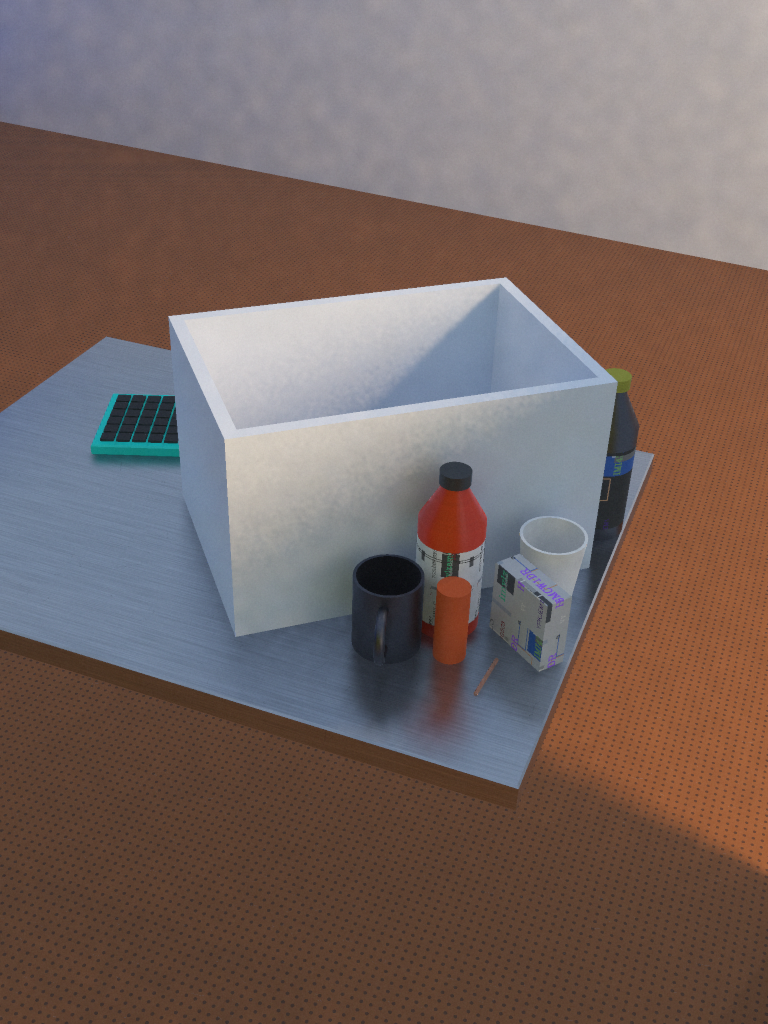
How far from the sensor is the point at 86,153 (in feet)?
14.880

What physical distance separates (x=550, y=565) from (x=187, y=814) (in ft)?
3.121

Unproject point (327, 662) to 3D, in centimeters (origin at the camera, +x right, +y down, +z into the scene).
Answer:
(-5.3, 14.1, 111.2)

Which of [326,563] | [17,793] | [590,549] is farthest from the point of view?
[17,793]

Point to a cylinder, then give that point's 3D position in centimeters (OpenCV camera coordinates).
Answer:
(451, 620), at (6.2, 9.9, 108.5)

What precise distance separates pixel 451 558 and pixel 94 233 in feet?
10.132

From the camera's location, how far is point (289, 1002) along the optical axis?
1.578 m

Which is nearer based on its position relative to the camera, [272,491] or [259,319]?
[272,491]

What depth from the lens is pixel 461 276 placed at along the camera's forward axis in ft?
11.941

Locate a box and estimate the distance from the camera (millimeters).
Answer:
(530, 612), 1091 millimeters

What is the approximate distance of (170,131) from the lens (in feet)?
14.767

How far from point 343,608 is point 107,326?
2.316 meters

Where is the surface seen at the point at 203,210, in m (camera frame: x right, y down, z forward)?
(-0.618, -1.032, 4.056)

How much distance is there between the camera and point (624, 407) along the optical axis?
47.85 inches

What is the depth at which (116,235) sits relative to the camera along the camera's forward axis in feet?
12.608

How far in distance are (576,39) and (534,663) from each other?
304.5 cm

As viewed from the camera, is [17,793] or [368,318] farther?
[17,793]

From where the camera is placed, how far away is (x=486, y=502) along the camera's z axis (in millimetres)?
1152

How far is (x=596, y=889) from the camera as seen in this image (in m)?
1.745
